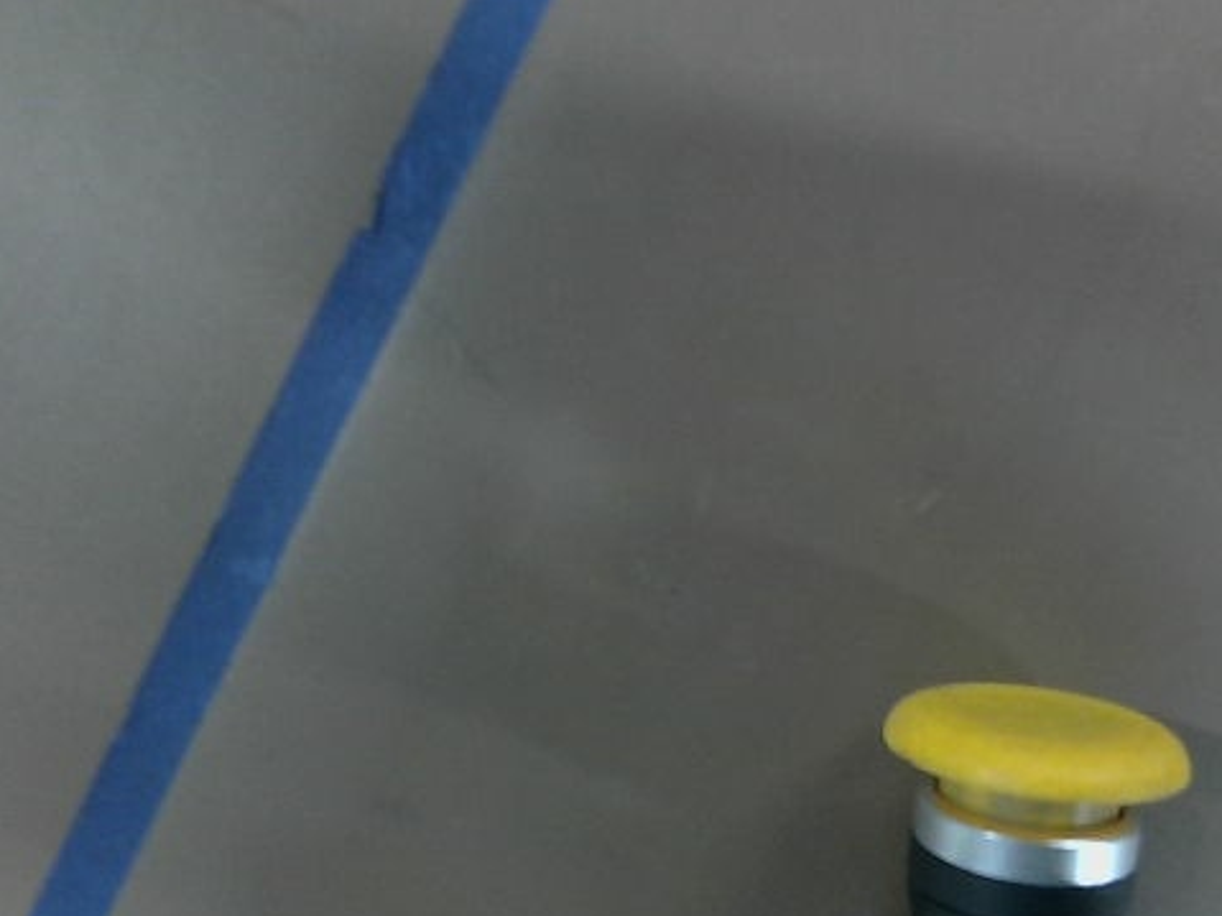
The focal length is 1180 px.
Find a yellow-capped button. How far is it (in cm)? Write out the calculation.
Position in the image: (998, 743)
Opposite edges: (891, 747), (1185, 747)
Size in pixels = 1185 - 891 = 294 px
Actual size: about 3.6 cm
Distance = focal length * actual size / size in pixels = 1180 * 3.6 / 294 = 14.4 cm
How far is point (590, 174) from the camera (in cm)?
16.3
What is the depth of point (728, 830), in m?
0.173
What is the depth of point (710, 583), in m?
0.169
